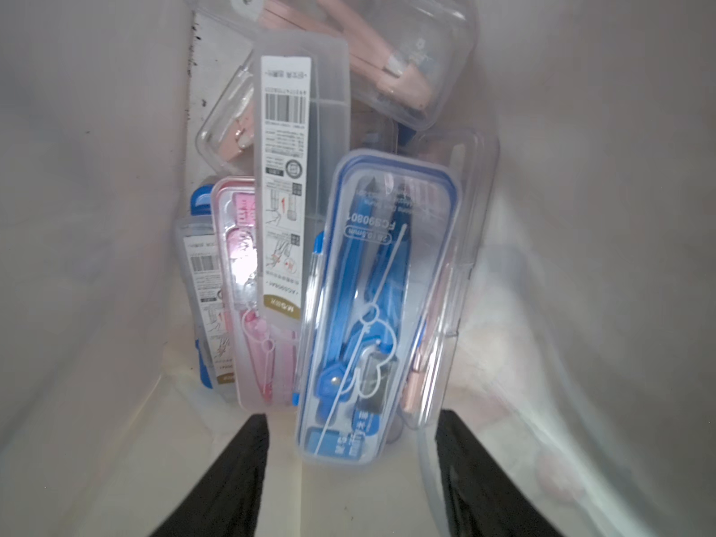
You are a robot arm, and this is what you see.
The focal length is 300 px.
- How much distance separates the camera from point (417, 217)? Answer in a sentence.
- The distance between the lens and point (417, 217) is 0.132 m.
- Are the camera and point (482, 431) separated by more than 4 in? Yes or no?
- yes
